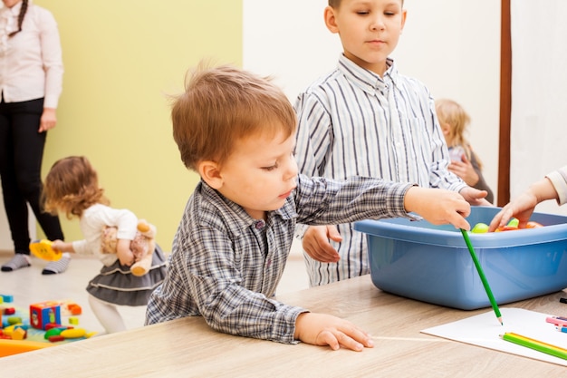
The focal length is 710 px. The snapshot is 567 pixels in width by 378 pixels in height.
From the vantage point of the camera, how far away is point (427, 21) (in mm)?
3520

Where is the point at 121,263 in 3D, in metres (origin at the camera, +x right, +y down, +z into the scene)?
(-0.56, 0.26, 2.46)

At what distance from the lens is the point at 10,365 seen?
73 centimetres

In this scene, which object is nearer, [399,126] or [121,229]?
[399,126]

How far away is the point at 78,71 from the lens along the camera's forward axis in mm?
4004

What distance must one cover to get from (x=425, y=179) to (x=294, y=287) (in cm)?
176

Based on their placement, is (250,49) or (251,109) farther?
(250,49)

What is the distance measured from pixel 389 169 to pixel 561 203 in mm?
357

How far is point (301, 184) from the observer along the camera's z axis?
1057 mm

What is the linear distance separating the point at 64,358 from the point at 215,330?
184 mm

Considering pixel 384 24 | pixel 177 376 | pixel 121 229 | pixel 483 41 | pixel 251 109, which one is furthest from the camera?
pixel 483 41

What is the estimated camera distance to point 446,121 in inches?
118

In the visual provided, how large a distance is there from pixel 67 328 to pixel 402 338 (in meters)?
1.99

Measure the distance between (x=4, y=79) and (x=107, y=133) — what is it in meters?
0.60

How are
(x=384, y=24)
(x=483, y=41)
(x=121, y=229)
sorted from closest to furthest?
(x=384, y=24)
(x=121, y=229)
(x=483, y=41)

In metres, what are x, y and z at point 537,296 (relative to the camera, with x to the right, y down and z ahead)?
(0.37, 0.16, 1.02)

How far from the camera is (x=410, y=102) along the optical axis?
4.81 feet

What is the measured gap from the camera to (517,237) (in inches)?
36.7

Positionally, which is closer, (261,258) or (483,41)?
(261,258)

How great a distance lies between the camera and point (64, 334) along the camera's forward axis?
2.45 metres

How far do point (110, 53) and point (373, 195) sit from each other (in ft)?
10.5

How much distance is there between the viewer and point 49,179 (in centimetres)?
263

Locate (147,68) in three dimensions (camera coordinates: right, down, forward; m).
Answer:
(-0.75, -0.66, 3.88)
